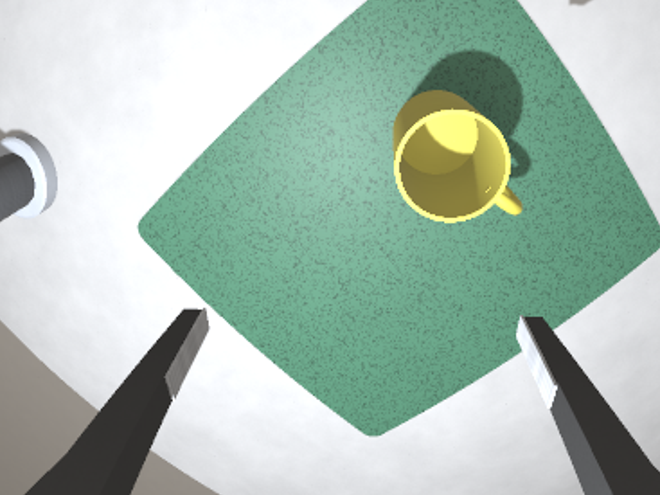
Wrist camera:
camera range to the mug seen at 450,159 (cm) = 37.0
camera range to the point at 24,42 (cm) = 37.1
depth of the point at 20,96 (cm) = 39.7
